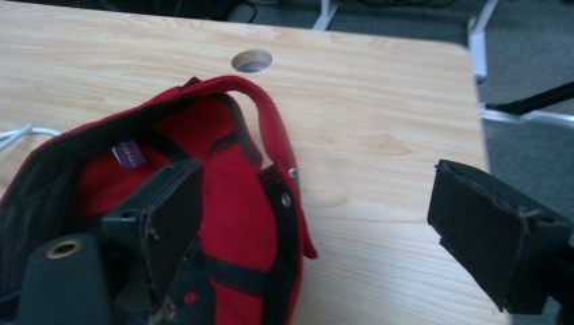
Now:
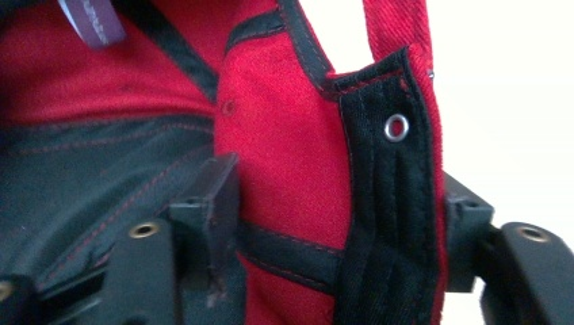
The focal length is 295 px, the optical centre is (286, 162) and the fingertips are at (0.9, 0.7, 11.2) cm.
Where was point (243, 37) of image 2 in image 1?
[216, 149]
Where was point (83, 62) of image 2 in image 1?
[124, 177]
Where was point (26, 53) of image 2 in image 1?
[93, 177]
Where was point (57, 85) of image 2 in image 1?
[109, 192]
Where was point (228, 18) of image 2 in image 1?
[208, 139]
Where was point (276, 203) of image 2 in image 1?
[233, 245]
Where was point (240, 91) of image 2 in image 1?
[214, 181]
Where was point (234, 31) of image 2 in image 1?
[212, 146]
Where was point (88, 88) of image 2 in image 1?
[127, 192]
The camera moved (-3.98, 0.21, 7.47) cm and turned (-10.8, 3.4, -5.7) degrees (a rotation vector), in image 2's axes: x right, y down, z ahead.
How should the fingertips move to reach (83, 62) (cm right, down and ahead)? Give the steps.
In image 1: (124, 177)
Lens distortion: small
With the camera's turn undone = (124, 177) rotated by (10.8, -3.4, 5.7) degrees = (100, 103)
Parallax in y = 103 − 62 = 41 px
Pixels from centre = 103 − 162 = -59 px
Depth = (focal length × move down − pixels from centre × move ahead) ÷ parallax = (295 × 0.21 − (-59) × 7.47) ÷ 41 = (61.95 − (-440.73)) ÷ 41 = 502.68 ÷ 41 = 12.3 cm
Right of the camera = (x − centre x) × depth ÷ focal length = (83 − 286) × 12.3 ÷ 295 = -8.5 cm
Down from the camera = (y − centre y) × depth ÷ focal length = (62 − 162) × 12.3 ÷ 295 = -4.2 cm
From the fingertips = (right, down, depth) − fingertips = (-8.5, -4.2, 12.3) − (0.9, 0.7, 11.2) = (-9.4, -4.9, 1.1) cm
Between the fingers? no
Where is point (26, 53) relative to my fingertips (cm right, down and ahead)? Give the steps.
In image 1: (93, 177)
Lens distortion: small
With the camera's turn undone = (93, 177) rotated by (10.8, -3.4, 5.7) degrees = (66, 99)
Parallax in y = 99 − 53 = 46 px
Pixels from centre = 99 − 162 = -63 px
Depth = (focal length × move down − pixels from centre × move ahead) ÷ parallax = (295 × 0.21 − (-63) × 7.47) ÷ 46 = (61.95 − (-470.61)) ÷ 46 = 532.56 ÷ 46 = 11.6 cm
Right of the camera = (x − centre x) × depth ÷ focal length = (26 − 286) × 11.6 ÷ 295 = -10.2 cm
Down from the camera = (y − centre y) × depth ÷ focal length = (53 − 162) × 11.6 ÷ 295 = -4.3 cm
From the fingertips = (right, down, depth) − fingertips = (-10.2, -4.3, 11.6) − (0.9, 0.7, 11.2) = (-11.1, -5.0, 0.4) cm
Between the fingers? no
